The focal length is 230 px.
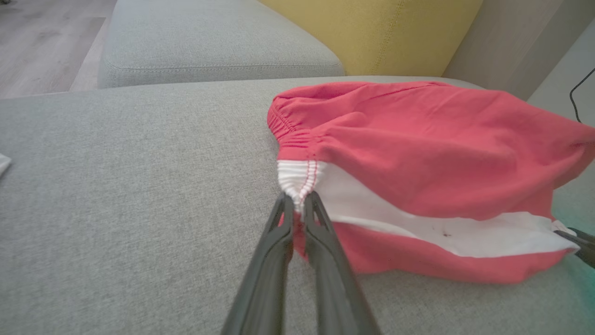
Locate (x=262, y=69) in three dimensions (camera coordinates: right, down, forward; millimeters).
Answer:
(-69, -195, 484)

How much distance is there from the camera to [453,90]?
19.7 centimetres

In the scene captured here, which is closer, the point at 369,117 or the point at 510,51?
the point at 369,117

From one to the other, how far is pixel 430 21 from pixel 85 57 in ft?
4.783

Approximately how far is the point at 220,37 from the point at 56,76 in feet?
3.143

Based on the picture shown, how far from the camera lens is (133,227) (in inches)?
5.45

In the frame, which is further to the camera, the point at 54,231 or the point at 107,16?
the point at 107,16

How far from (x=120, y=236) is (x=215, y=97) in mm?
185

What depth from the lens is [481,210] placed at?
0.493 ft

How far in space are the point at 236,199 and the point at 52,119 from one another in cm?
20.1

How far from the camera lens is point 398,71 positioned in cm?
59.7

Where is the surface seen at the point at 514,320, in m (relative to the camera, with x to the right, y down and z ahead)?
(0.145, 0.106, 0.138)

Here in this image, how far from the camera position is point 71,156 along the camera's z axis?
17.3 centimetres

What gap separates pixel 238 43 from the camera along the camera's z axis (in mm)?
490

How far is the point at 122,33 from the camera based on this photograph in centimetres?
46.1

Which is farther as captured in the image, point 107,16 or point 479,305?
point 107,16

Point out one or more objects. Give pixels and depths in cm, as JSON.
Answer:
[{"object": "yellow cushion", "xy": [386, 32], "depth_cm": 52.3}]

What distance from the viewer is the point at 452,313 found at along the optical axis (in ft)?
0.440
